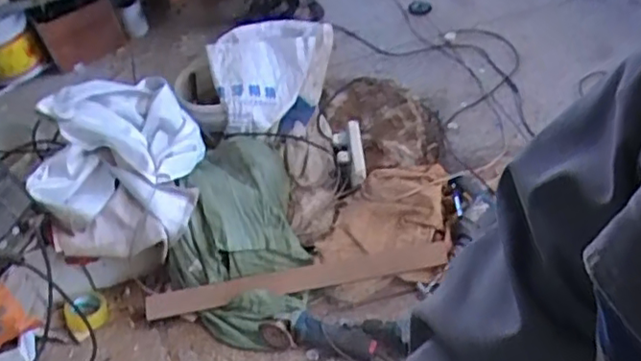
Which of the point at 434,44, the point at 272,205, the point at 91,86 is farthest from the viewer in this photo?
the point at 434,44

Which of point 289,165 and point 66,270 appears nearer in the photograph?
point 66,270

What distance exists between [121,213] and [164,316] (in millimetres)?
306

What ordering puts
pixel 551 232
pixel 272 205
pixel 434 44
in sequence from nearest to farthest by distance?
1. pixel 551 232
2. pixel 272 205
3. pixel 434 44

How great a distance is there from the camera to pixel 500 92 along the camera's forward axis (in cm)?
214.2

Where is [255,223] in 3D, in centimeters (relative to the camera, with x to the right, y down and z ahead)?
(-17.4, 11.5, 169.0)

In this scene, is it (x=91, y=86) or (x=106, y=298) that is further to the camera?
(x=106, y=298)

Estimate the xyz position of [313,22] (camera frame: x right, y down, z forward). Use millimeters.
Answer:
(-22, -477, 1899)

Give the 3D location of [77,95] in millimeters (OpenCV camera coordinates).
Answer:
(-609, -213, 1572)

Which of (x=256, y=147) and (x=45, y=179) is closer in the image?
(x=45, y=179)

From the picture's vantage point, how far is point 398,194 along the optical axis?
1798 mm

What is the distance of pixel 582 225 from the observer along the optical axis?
0.316m

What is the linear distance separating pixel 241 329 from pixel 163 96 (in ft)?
2.156

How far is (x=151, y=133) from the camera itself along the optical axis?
66.10 inches

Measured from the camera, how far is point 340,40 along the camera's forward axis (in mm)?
2014

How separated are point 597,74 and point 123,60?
1.905 meters

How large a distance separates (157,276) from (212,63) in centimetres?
62.1

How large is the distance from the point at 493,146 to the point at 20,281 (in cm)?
142.0

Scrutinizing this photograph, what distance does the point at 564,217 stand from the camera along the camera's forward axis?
328 millimetres

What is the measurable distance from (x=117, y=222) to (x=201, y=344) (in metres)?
0.388

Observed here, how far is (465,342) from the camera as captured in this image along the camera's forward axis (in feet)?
1.157

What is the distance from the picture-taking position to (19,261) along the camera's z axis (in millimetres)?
1474

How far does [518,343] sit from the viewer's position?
1.109 feet
